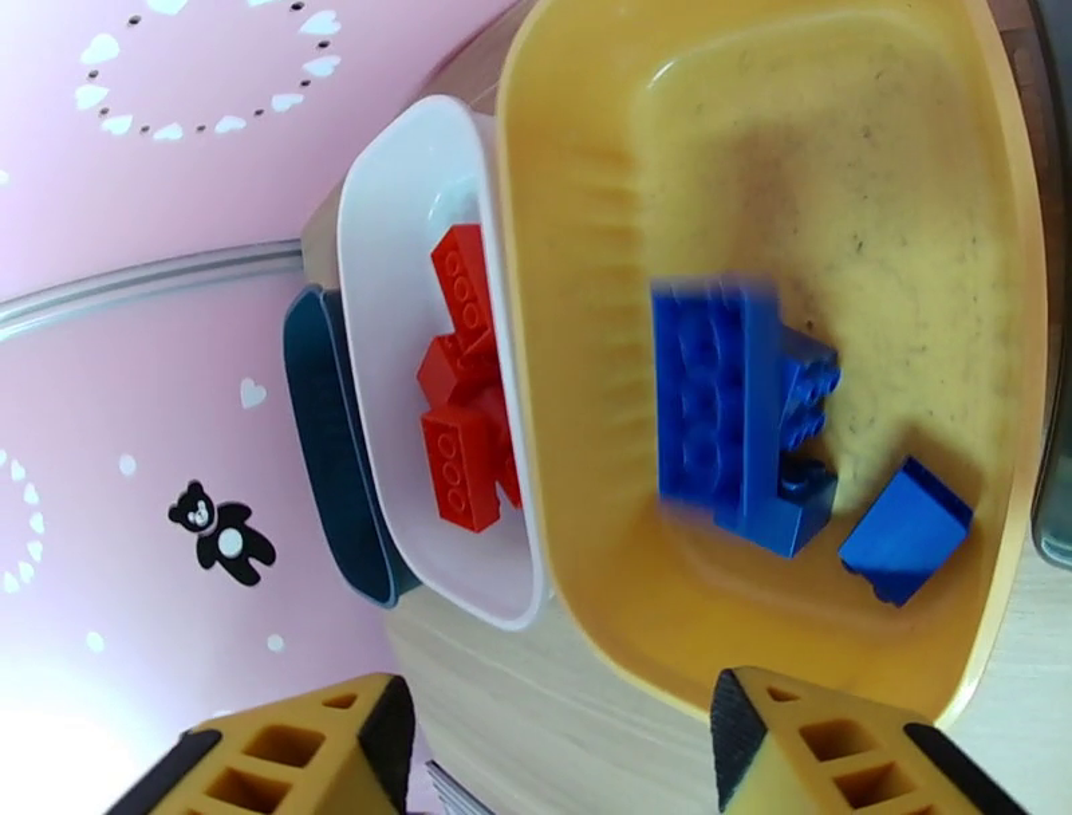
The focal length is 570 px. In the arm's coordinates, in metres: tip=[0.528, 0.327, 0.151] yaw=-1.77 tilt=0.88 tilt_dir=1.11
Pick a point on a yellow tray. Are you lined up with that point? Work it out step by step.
Yellow tray: at (831, 145)
Going straight down, the gripper lands at: (855, 494)
Error right in the image ≈ -0.015 m
Error up in the image ≈ 0.117 m
Image right, in the arm's axes = (cos(yaw), sin(yaw)) = (cos(-1.77), sin(-1.77)) = (-0.198, -0.980)
Image up, in the arm's axes = (-sin(yaw), cos(yaw)) = (0.980, -0.198)
Move = error right × image right + error up × image up = -0.015 × (-0.198, -0.980) + 0.117 × (0.980, -0.198) = (0.118, -0.008) m
Goal = tip + move = (0.528, 0.327) + (0.118, -0.008) = (0.646, 0.319) m
Length of the move = √(0.118² + (-0.008)²) = 0.118 m
Lined up (within 0.02 m)? 0.118 ≥ 0.02, so no
